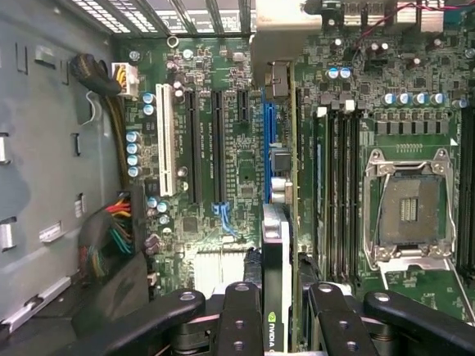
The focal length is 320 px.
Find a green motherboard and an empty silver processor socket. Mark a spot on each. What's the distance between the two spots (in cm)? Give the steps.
Green motherboard: at (409, 54), depth ≈ 25.8 cm
Empty silver processor socket: at (409, 209), depth ≈ 26.9 cm
Gap across the image ≈ 12.6 cm
Depth gap = 26.9 - 25.8 = 1.1 cm
Distance = √(gap across the image² + depth gap²) = √(12.6² + 1.1²) = 12.6 cm
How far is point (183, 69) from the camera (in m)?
0.25
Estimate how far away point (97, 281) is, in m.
0.19
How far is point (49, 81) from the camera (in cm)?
17.4
